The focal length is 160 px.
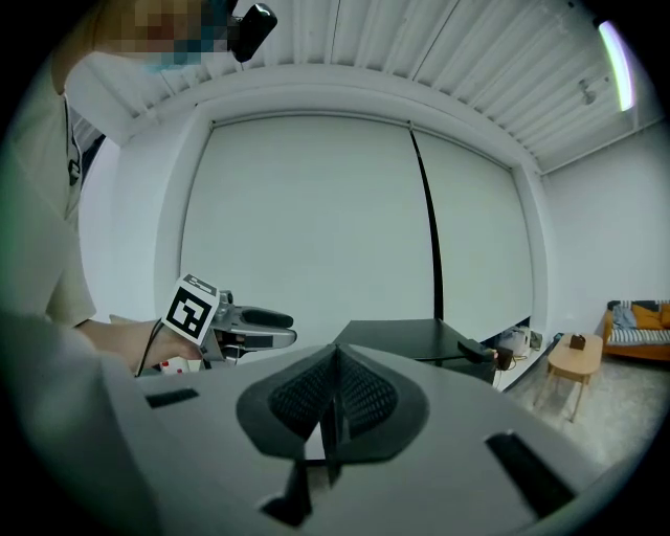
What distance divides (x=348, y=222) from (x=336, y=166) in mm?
425

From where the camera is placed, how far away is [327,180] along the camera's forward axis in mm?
977

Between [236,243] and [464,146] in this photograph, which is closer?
[236,243]

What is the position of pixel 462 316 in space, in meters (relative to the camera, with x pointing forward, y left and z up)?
(1.016, -0.968, -0.379)

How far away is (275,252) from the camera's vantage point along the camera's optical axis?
0.902 metres

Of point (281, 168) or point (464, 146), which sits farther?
point (464, 146)

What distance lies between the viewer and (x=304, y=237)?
93.1cm

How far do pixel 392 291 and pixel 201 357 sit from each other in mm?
983

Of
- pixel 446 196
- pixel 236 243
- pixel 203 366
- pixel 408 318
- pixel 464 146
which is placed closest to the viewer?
pixel 203 366

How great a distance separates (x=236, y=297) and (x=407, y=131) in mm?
1930

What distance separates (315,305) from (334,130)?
132.1 cm

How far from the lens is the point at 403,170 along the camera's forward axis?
1068 millimetres

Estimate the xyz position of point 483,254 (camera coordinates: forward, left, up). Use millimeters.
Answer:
(1098, -1278, 116)

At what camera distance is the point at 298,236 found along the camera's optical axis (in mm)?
927

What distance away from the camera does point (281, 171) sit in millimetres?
941

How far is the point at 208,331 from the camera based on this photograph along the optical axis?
0.166 meters

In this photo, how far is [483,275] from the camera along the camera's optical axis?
1.080 meters
